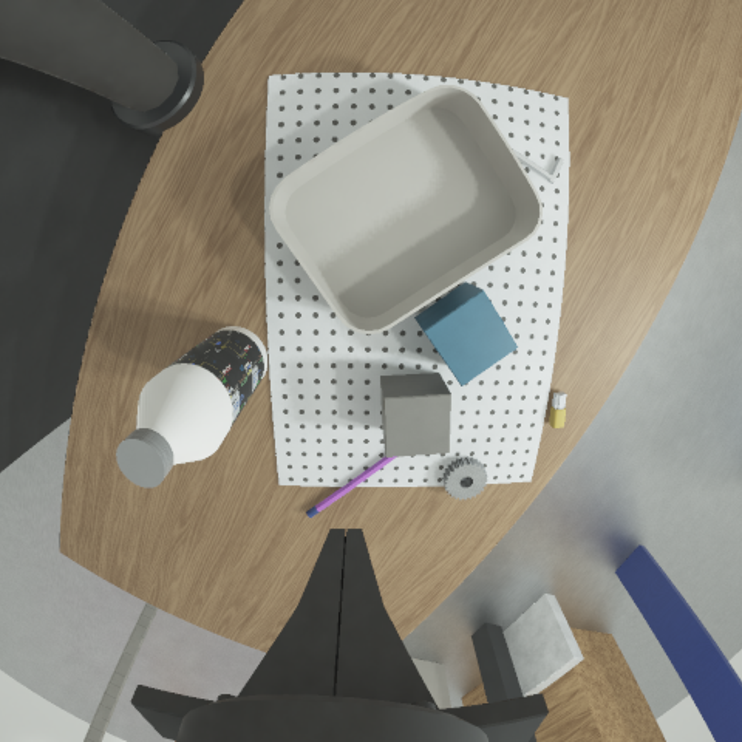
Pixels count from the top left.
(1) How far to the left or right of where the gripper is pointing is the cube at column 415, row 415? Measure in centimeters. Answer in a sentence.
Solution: With respect to the gripper tips, the lateral displacement of the cube at column 415, row 415 is 4.5 centimeters right.
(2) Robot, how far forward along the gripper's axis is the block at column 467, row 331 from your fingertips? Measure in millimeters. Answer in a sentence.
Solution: The approach depth from the fingertips to the block at column 467, row 331 is about 189 millimeters.
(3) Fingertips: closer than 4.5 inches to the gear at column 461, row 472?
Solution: No.
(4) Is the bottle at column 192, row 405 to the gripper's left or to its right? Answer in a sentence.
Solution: To center on the bottle at column 192, row 405, the arm must translate left.
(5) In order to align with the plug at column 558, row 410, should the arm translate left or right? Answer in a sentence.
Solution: In this image, the plug at column 558, row 410 sits on the gripper's right.
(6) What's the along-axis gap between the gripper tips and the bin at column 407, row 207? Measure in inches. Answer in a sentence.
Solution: The remaining forward travel before the fingers are even with the bin at column 407, row 207 is 9.4 inches.
